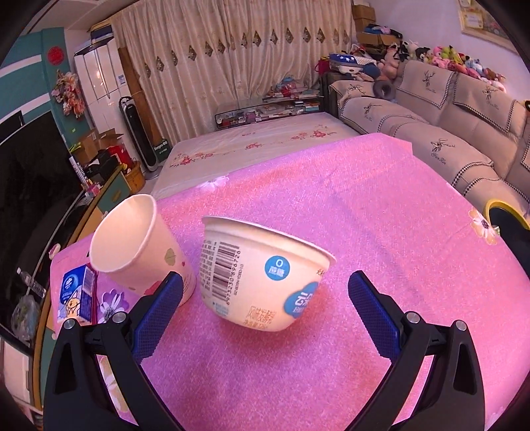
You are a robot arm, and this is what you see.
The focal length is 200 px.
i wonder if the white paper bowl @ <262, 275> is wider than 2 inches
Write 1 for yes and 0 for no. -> 1
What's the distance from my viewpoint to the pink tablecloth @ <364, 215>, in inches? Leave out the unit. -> 8.0
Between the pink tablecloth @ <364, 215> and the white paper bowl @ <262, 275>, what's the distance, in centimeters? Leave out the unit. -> 15.7
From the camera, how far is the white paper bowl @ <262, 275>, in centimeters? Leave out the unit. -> 9.7
